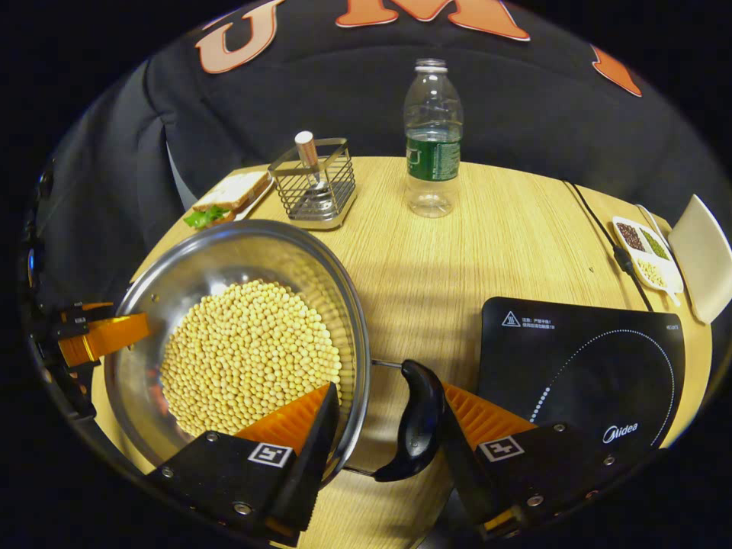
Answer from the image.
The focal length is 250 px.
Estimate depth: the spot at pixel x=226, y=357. 18.3 cm
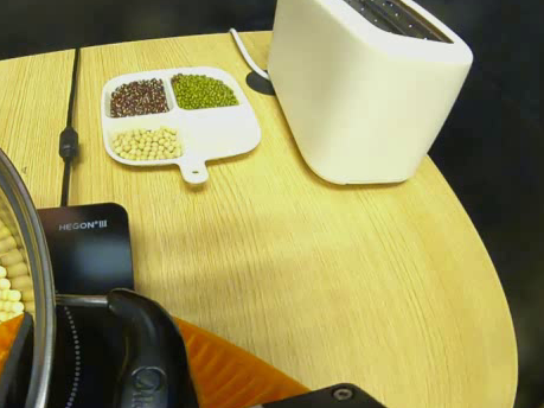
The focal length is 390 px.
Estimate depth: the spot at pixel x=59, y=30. 44.0 cm
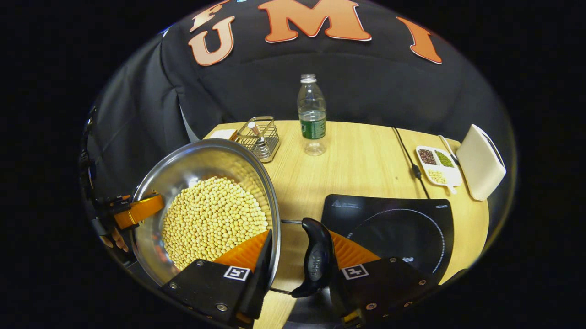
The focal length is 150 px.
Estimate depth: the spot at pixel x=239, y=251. 9.4 cm
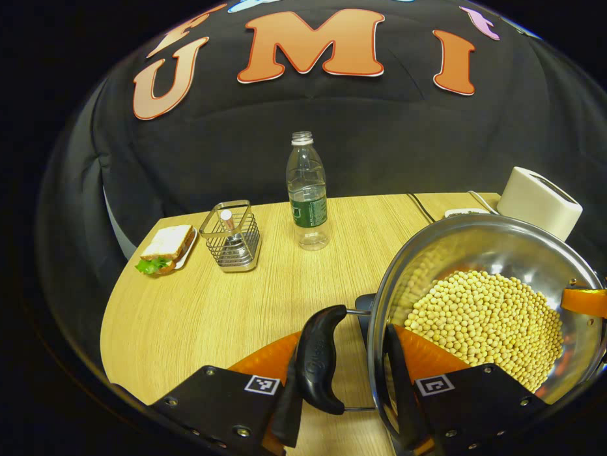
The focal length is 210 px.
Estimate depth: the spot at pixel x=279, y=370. 8.0 cm
